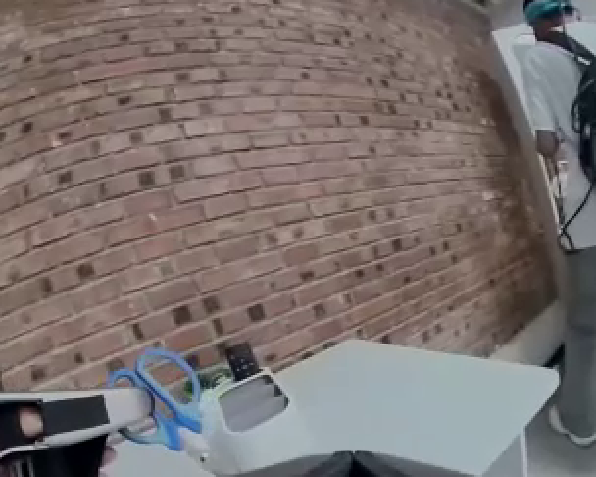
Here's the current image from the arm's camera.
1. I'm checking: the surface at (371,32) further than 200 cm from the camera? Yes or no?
No
